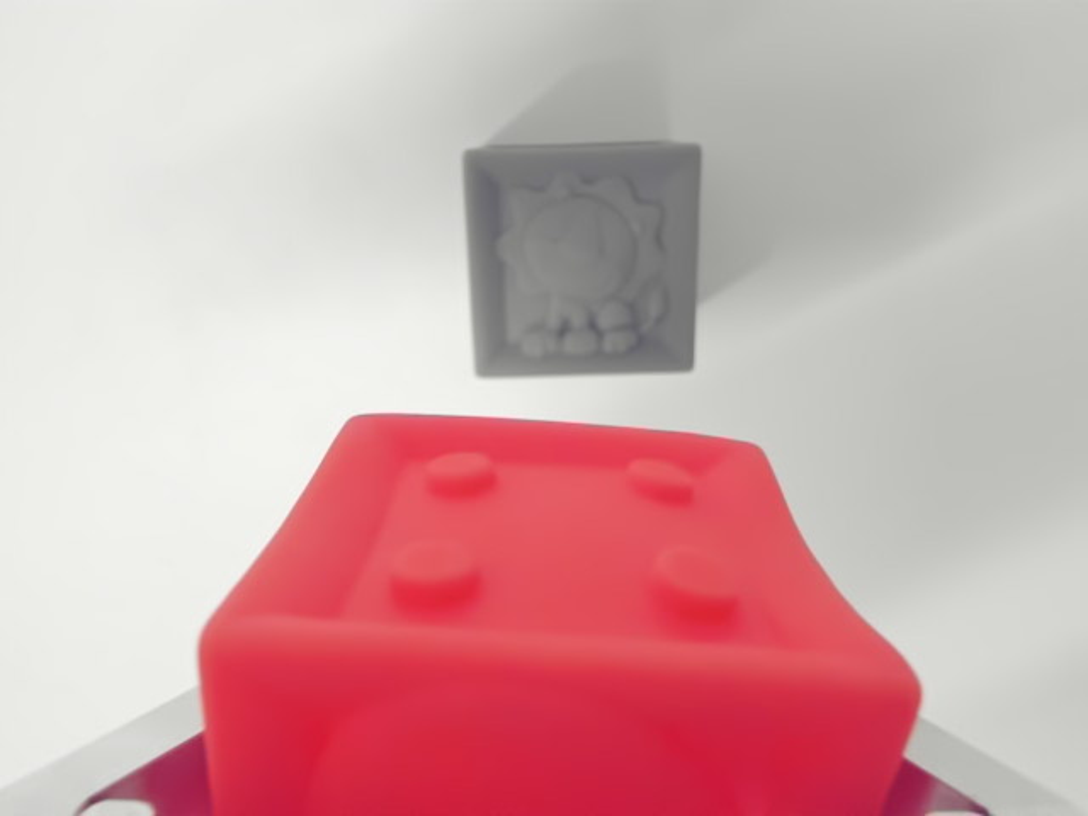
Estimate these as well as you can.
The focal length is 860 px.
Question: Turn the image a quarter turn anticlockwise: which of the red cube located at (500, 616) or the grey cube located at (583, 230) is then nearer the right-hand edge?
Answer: the red cube

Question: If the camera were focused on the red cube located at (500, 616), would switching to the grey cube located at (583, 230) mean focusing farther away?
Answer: yes

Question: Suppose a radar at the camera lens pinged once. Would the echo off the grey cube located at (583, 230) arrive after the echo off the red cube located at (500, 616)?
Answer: yes

